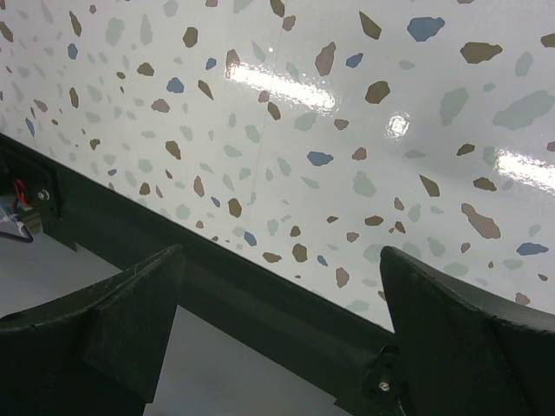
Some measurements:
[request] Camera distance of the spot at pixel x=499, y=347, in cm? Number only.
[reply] 6.7
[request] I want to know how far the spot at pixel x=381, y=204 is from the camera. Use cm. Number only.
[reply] 24.3
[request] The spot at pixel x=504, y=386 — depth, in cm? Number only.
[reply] 6.6
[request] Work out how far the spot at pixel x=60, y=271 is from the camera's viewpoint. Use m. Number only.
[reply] 0.509
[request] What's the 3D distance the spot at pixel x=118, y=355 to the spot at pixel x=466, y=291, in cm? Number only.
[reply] 9.6
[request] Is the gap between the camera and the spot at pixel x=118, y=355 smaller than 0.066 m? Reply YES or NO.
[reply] NO
